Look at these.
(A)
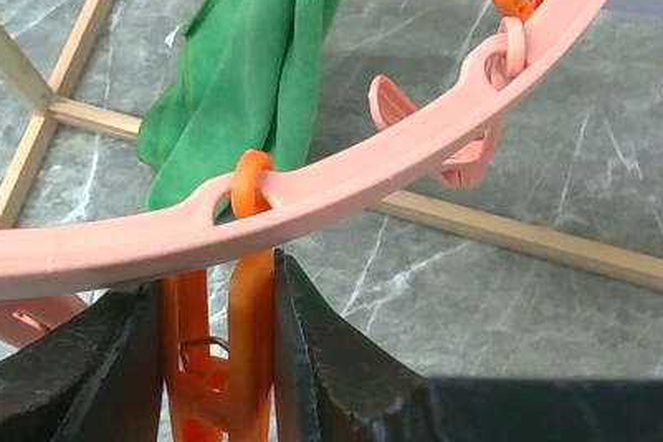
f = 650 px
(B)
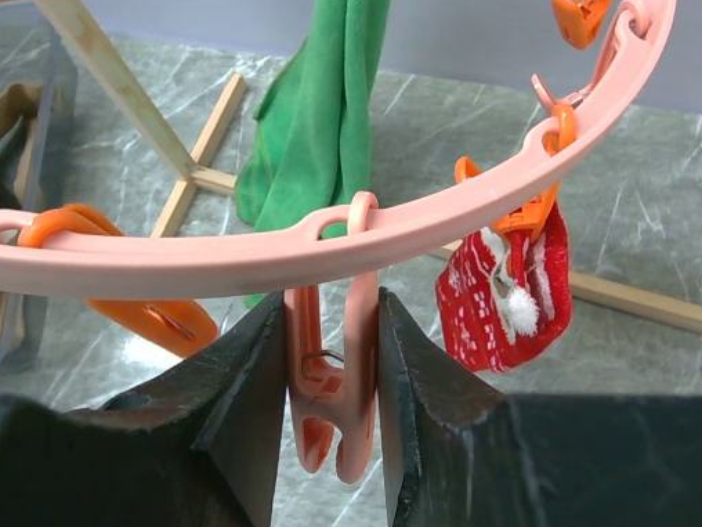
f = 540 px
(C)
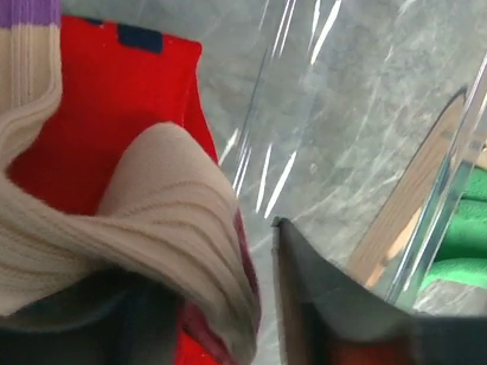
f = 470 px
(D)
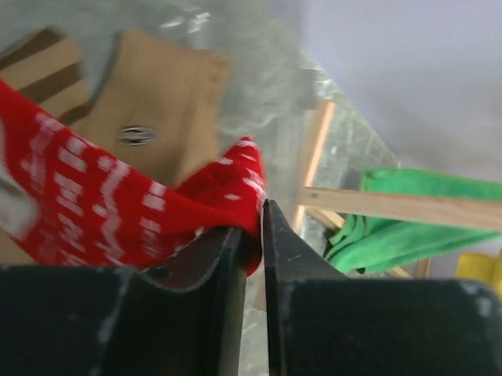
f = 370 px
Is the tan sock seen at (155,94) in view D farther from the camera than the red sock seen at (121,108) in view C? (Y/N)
Y
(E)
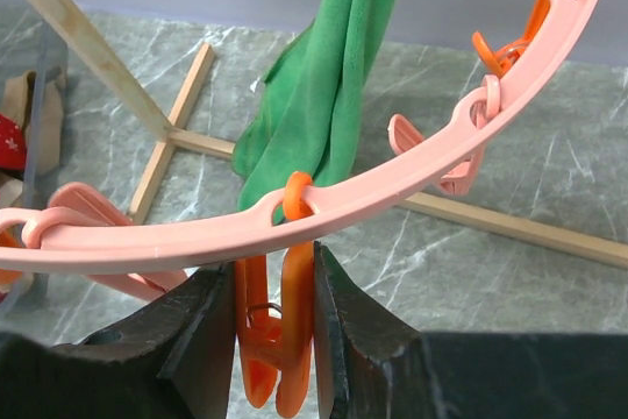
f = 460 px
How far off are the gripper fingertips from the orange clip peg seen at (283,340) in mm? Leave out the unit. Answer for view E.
29
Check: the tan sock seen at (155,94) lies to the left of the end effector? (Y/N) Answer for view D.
Y
